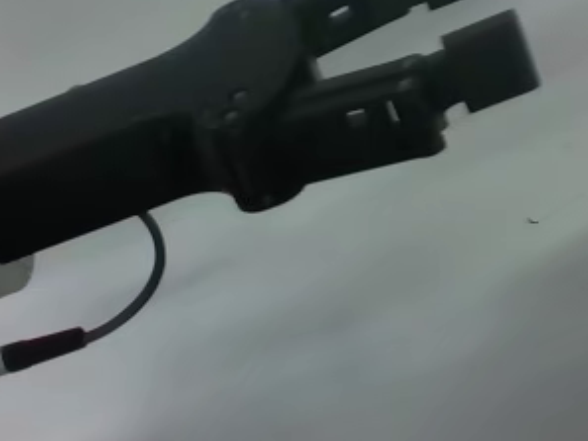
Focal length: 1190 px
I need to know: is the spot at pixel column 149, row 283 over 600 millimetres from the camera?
No.
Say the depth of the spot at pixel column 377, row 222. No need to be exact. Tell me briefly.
It's 423 millimetres away.
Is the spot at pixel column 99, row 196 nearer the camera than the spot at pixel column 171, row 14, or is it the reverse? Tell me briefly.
the spot at pixel column 99, row 196
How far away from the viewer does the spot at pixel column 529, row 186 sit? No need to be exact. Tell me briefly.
The camera is 409 millimetres from the spot at pixel column 529, row 186.
